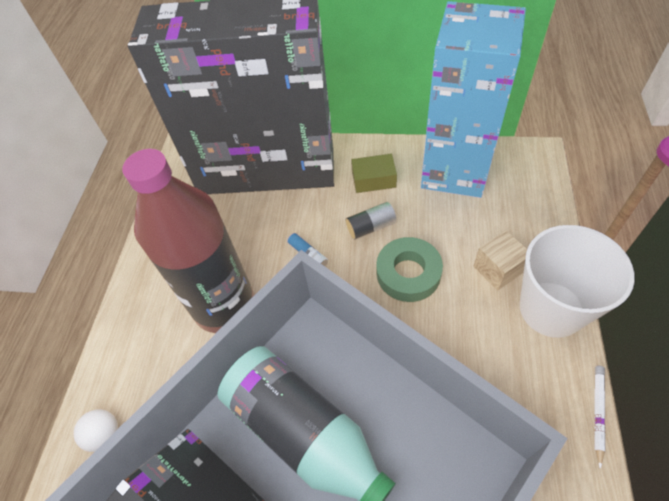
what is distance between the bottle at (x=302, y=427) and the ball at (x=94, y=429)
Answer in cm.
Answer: 18.4
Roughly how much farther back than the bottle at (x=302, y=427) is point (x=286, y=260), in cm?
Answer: 15.9
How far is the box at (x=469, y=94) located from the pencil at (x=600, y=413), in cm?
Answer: 30.2
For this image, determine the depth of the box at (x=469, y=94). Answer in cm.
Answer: 46.1
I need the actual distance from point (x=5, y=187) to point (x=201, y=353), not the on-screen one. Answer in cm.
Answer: 135.9
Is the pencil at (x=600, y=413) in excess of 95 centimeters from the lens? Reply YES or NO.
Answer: NO
